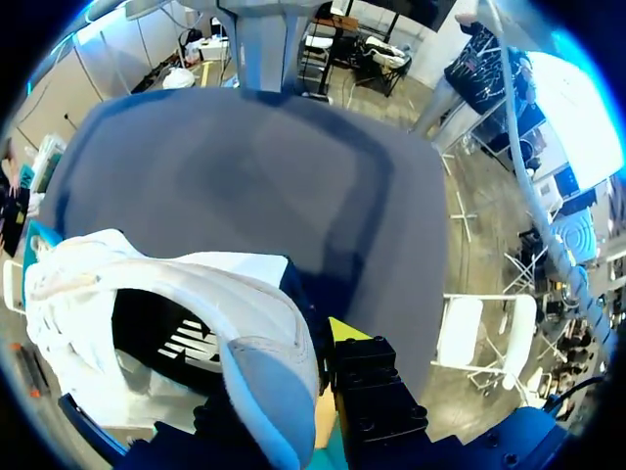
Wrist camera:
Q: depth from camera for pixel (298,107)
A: Estimated at 52.1 cm.
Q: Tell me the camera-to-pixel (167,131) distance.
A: About 44.1 cm.
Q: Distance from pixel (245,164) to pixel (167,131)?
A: Approximately 30.6 cm.
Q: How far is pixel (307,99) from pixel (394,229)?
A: Around 46.6 cm, point to point.
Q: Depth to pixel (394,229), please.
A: Somewhere near 47.3 cm.
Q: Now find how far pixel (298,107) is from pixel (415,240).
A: It's about 49.6 cm.
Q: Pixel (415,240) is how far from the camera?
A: It's about 47.7 cm away.
